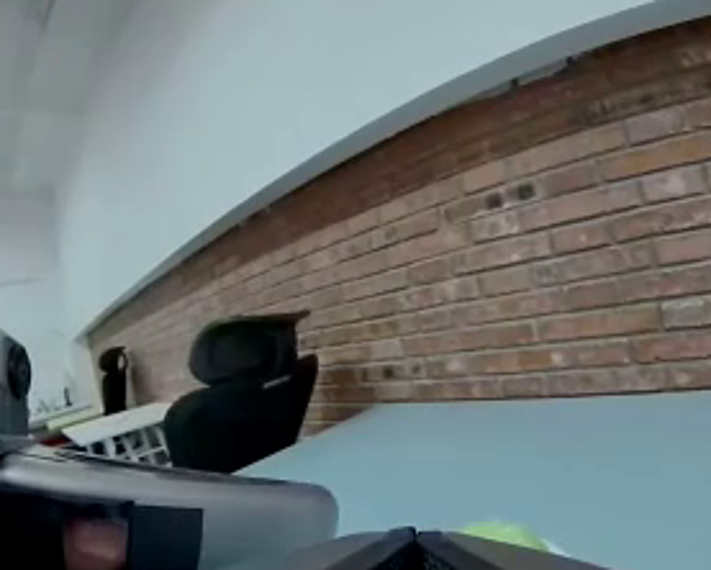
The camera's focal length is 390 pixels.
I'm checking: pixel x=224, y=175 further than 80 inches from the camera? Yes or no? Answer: no
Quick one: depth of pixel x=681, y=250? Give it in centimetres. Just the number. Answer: 52.6
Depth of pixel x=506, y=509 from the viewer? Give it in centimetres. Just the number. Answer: 37.0
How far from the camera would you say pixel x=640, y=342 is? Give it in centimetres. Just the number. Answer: 57.6
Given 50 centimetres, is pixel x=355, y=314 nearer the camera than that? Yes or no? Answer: no
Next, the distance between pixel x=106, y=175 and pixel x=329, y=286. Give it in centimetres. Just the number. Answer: 189.4
